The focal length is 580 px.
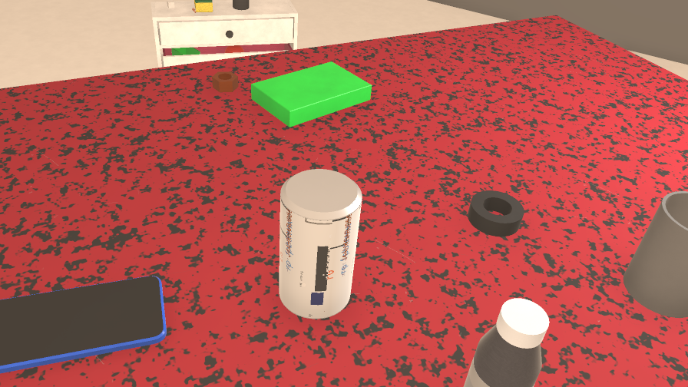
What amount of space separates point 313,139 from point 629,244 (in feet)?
1.288

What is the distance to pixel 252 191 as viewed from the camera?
2.157 feet

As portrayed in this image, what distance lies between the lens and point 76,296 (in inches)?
19.93

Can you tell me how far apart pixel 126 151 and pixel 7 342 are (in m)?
0.292

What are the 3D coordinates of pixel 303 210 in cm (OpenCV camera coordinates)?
(-3.1, 1.3, 44.5)

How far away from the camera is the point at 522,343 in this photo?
360 millimetres

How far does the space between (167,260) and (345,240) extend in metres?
0.197

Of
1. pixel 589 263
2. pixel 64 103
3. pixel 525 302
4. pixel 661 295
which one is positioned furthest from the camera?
pixel 64 103

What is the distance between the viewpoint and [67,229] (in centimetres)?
58.5

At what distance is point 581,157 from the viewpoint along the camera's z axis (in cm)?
77.1

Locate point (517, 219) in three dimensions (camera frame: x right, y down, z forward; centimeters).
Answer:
(18.7, 2.8, 62.3)

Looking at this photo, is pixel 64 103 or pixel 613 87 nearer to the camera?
pixel 64 103

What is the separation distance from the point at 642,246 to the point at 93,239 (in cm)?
53.4

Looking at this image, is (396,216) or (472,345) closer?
(472,345)

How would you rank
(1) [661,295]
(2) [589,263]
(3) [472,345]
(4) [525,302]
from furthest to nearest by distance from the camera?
(2) [589,263]
(1) [661,295]
(3) [472,345]
(4) [525,302]

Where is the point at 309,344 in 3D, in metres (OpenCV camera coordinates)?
(-0.029, 0.128, 0.494)

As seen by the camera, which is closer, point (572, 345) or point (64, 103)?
point (572, 345)

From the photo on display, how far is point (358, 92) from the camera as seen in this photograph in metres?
0.828

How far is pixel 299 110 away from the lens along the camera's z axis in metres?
0.770

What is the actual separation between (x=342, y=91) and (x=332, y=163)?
145mm

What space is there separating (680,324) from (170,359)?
18.24 inches

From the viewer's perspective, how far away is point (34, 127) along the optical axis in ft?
2.385

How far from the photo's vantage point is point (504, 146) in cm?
78.0
